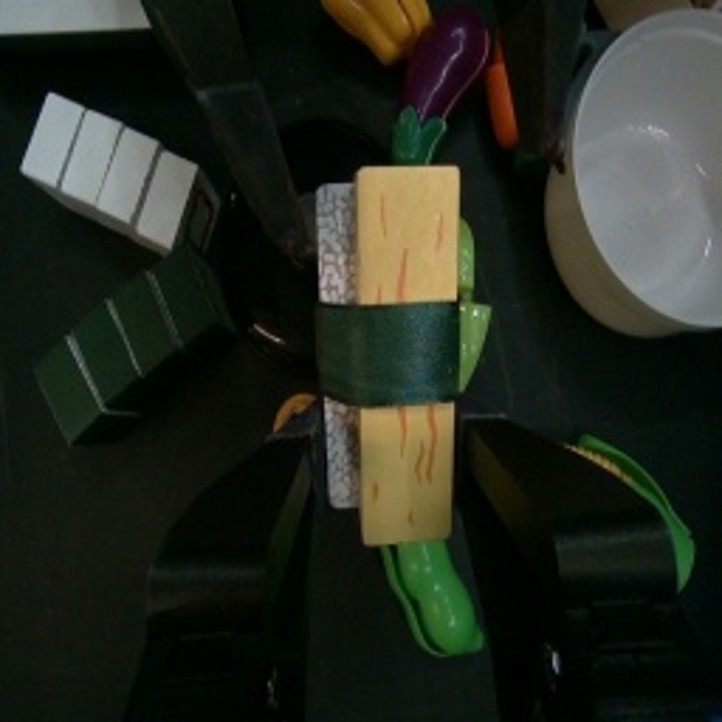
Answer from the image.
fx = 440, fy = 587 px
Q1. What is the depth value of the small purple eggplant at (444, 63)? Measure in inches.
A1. 9.0 inches

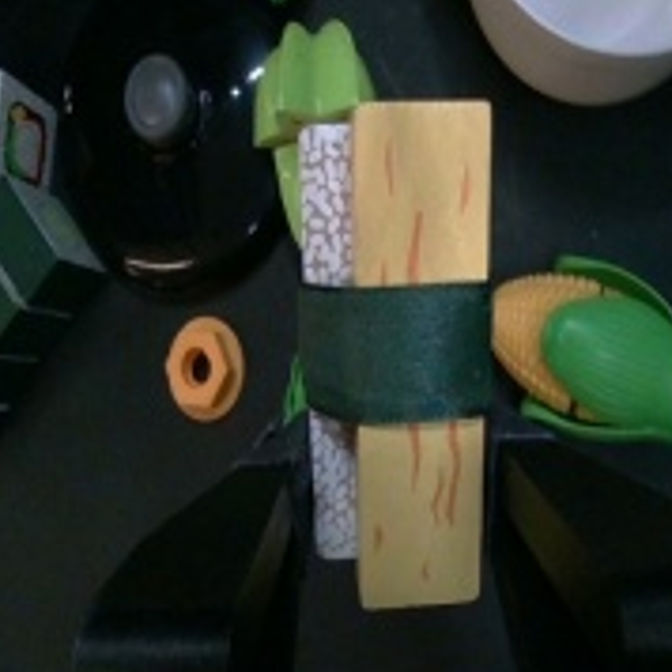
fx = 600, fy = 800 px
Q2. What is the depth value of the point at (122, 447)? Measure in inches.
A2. 10.2 inches

